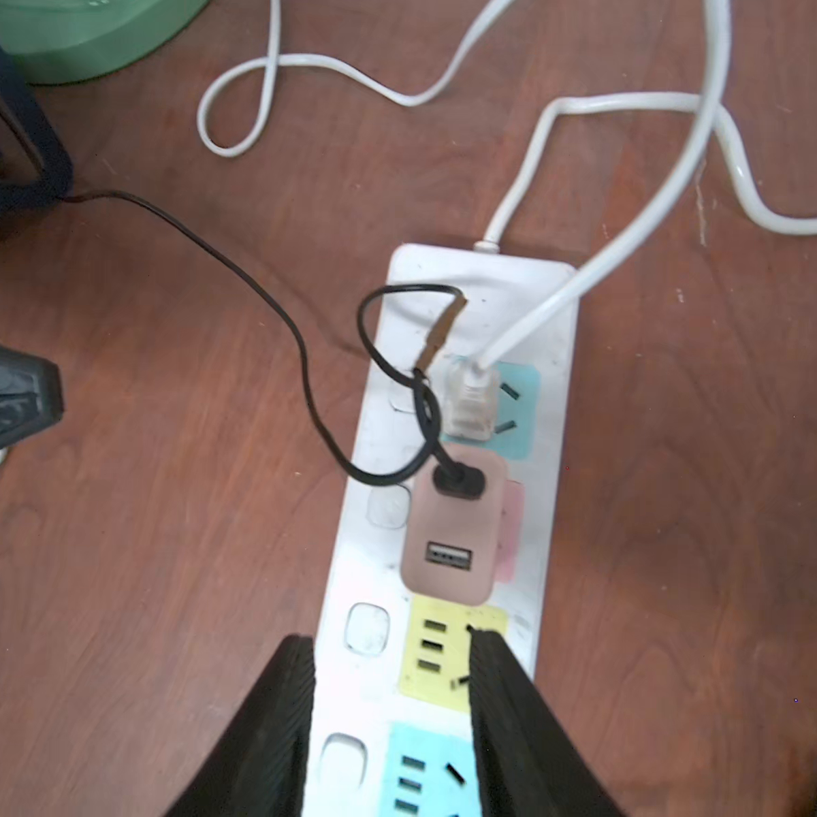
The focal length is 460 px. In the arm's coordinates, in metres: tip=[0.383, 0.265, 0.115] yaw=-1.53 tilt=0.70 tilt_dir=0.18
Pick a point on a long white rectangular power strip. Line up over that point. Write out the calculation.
Long white rectangular power strip: pixel (359, 707)
Going straight down, the gripper lands at: (429, 605)
Error right in the picture ≈ -0.024 m
Error up in the picture ≈ -0.032 m
Picture right, in the arm's axes = (cos(yaw), sin(yaw)) = (cos(-1.53), sin(-1.53)) = (0.041, -0.999)
Picture up, in the arm's axes = (-sin(yaw), cos(yaw)) = (0.999, 0.041)
Move = error right × picture right + error up × picture up = -0.024 × (0.041, -0.999) + (-0.032) × (0.999, 0.041) = (-0.033, 0.023) m
Target = tip + move = (0.383, 0.265) + (-0.033, 0.023) = (0.350, 0.288) m
Distance to move = √((-0.033)² + 0.023²) = 0.040 m
Lined up already (within 0.02 m)? 0.040 ≥ 0.02, so no
